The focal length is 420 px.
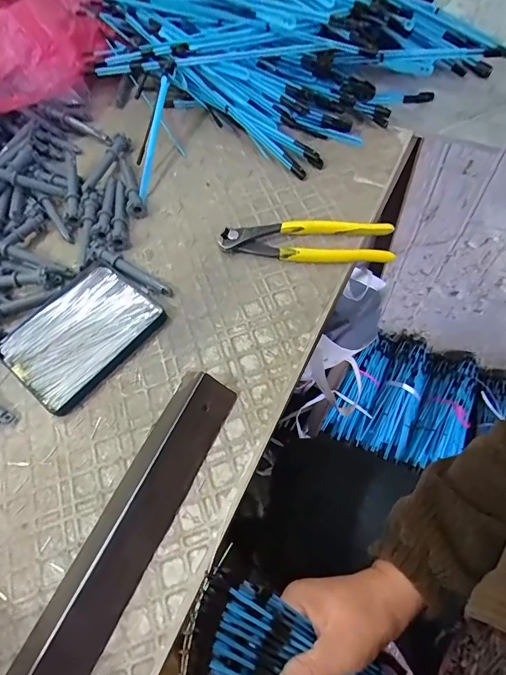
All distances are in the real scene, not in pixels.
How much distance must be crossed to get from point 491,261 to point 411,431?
0.43 metres

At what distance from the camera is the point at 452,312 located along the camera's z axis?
98.9 centimetres

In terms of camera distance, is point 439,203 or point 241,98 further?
point 439,203

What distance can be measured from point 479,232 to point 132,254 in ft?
2.10

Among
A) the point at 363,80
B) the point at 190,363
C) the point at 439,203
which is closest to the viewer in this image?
the point at 190,363

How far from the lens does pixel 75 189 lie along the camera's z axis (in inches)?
18.21

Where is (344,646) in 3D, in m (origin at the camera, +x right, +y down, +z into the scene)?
(0.058, 0.197, 0.265)

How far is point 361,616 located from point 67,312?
1.125 feet

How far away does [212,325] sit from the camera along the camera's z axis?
0.38 m

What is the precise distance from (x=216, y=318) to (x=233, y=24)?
35.5 cm

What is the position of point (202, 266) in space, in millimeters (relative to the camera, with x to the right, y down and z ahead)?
(-50, -69, 414)

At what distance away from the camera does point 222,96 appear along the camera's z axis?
485 millimetres

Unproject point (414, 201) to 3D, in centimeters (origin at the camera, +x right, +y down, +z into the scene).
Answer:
(30.5, -25.6, 79.0)

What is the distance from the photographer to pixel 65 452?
0.34 metres

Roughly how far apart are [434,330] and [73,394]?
95.5cm

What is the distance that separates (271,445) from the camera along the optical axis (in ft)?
3.46

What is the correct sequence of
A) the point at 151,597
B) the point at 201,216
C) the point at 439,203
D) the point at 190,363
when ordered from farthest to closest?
1. the point at 439,203
2. the point at 201,216
3. the point at 190,363
4. the point at 151,597

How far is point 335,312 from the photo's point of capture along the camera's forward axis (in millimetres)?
1034

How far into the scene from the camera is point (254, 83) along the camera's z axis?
476 millimetres

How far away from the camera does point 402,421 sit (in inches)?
40.18

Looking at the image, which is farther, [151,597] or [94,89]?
[94,89]

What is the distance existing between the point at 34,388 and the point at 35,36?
43.3cm

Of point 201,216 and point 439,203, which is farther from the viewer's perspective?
point 439,203
